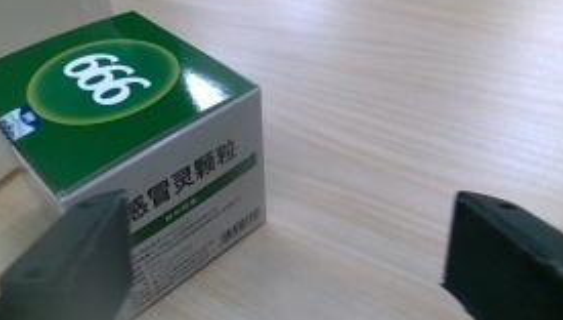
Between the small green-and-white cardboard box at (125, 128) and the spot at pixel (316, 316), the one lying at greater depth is the spot at pixel (316, 316).
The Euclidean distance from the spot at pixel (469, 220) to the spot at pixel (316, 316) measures 9 centimetres.
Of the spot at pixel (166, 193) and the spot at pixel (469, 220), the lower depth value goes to the spot at pixel (469, 220).
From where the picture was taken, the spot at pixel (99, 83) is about 15 centimetres away.
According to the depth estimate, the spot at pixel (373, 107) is 26 centimetres from the camera.
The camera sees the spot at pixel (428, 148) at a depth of 23 centimetres.
